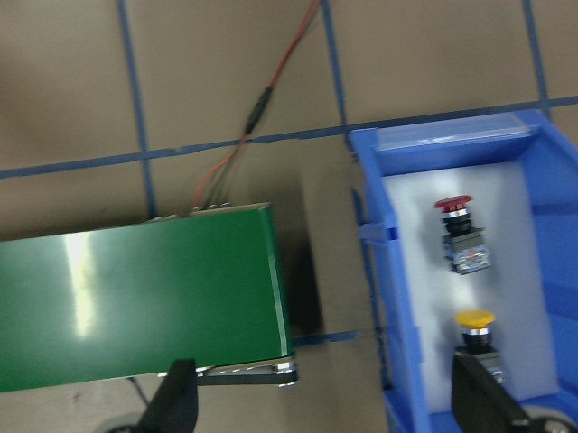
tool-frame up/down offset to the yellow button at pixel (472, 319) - Down: 7.6 cm.
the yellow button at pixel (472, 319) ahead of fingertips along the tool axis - 27.1 cm.
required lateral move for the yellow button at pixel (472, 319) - Right.
